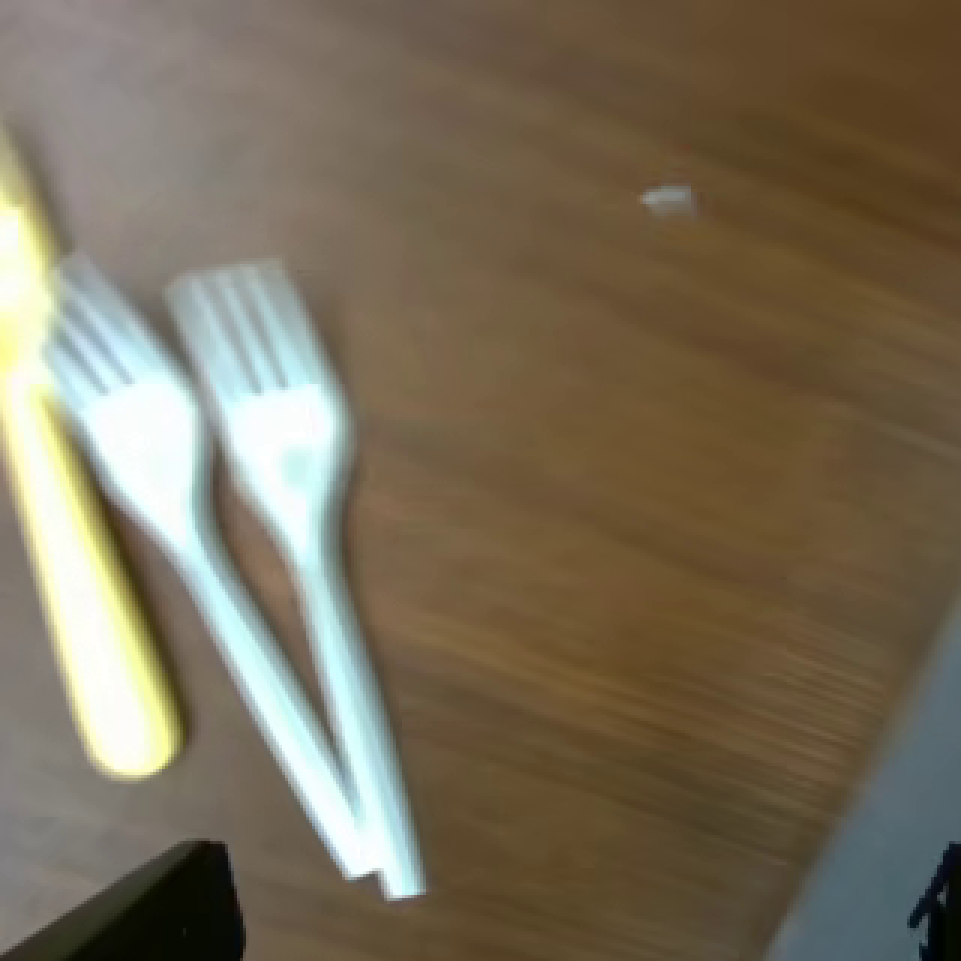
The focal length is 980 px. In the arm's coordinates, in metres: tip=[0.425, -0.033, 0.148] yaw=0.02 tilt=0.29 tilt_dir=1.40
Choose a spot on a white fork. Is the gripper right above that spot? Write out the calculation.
White fork: pixel (124, 388)
Where the gripper would land: (556, 565)
Error right in the image ≈ -0.105 m
Error up in the image ≈ 0.045 m
Image right, in the arm's axes = (cos(yaw), sin(yaw)) = (cos(0.02), sin(0.02)) = (1.000, 0.020)
Image up, in the arm's axes = (-sin(yaw), cos(yaw)) = (-0.020, 1.000)
Move = error right * image right + error up * image up = -0.105 * (1.000, 0.020) + 0.045 * (-0.020, 1.000) = (-0.106, 0.043) m
Goal = tip + move = (0.425, -0.033) + (-0.106, 0.043) = (0.319, 0.010) m
Length of the move = sqrt((-0.106)^2 + 0.043^2) = 0.114 m
Lined up (within 0.02 m)? 0.114 >= 0.02, so no
